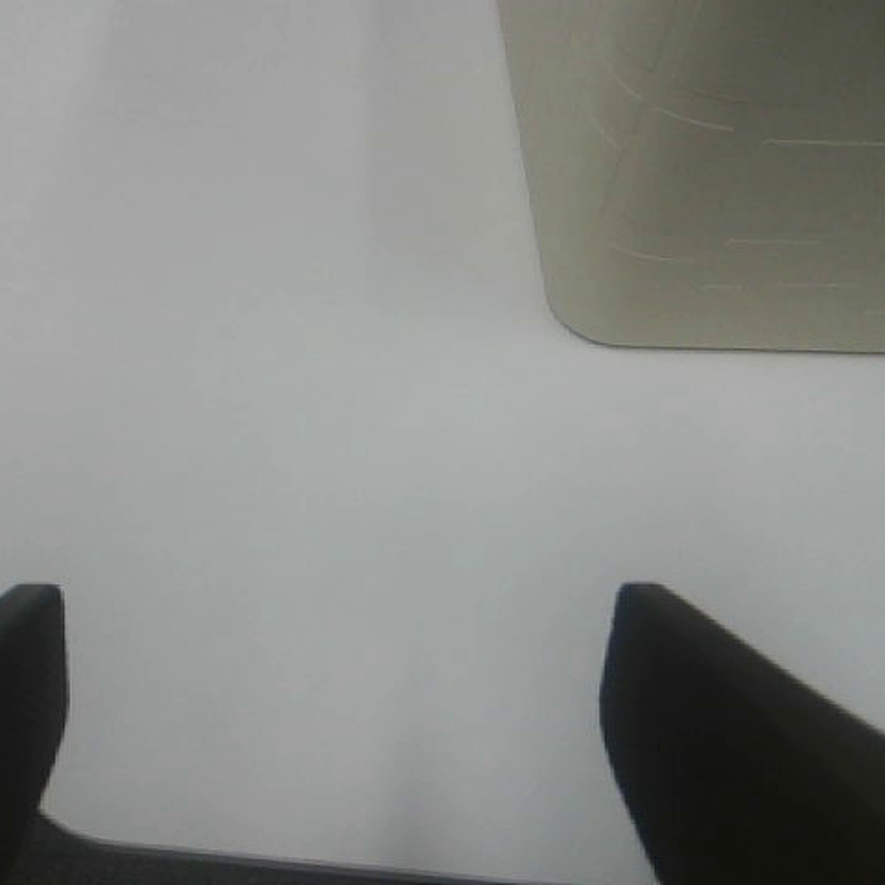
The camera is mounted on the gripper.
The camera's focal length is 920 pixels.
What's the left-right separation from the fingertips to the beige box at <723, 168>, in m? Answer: 0.145 meters to the right
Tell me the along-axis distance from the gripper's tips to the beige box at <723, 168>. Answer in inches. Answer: 9.4 inches
